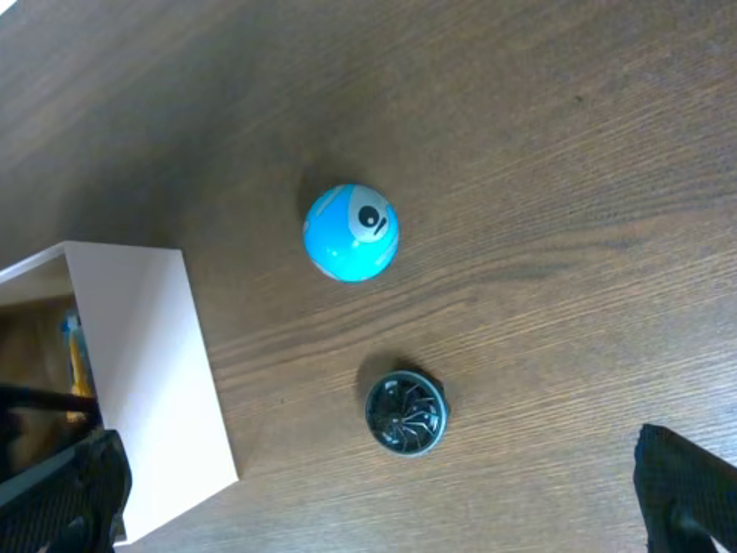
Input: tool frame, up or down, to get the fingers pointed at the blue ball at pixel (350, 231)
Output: down
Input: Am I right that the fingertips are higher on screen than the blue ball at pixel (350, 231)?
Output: no
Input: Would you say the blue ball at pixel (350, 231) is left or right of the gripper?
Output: left
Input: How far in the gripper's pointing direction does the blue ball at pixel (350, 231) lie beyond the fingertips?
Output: about 20.1 centimetres
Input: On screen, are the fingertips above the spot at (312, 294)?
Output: no
